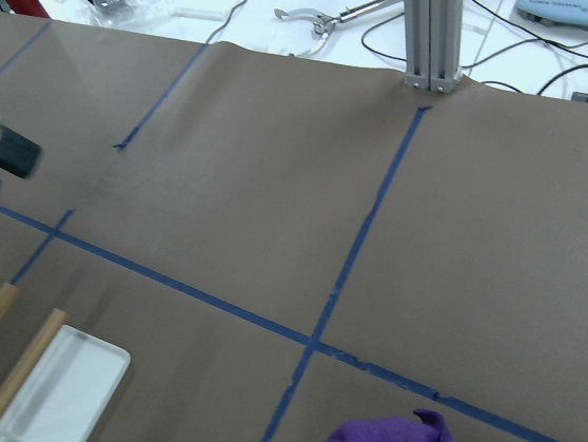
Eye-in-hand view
- depth at the spot at (187,131): 72 centimeters
- measured depth of the spot at (433,134): 61 centimeters
- sensor-to-spot at (424,216) distance: 55 centimeters
- farther item, the spot at (478,236) vs the spot at (329,438): the spot at (478,236)
- the spot at (329,438)–the spot at (478,236) distance: 27 centimeters
- the spot at (414,324) depth value: 49 centimeters
